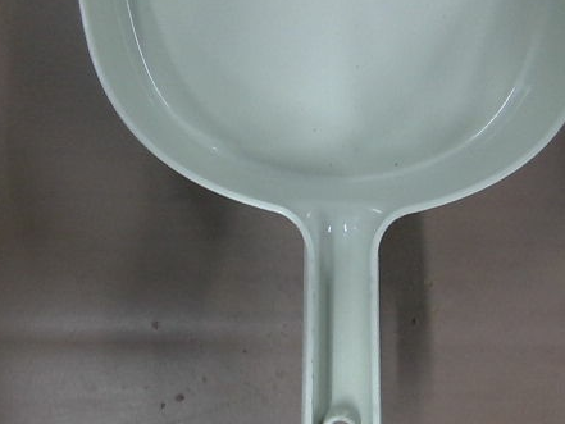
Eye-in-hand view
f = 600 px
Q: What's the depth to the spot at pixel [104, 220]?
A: 30.8 cm
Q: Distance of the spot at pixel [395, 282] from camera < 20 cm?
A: no
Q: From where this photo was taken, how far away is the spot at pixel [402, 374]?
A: 30.8 cm
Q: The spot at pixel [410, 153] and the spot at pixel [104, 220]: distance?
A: 15.9 cm
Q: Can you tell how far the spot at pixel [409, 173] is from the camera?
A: 29.6 cm
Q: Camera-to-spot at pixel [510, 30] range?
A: 29.2 cm
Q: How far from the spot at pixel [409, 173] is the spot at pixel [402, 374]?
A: 10.6 cm
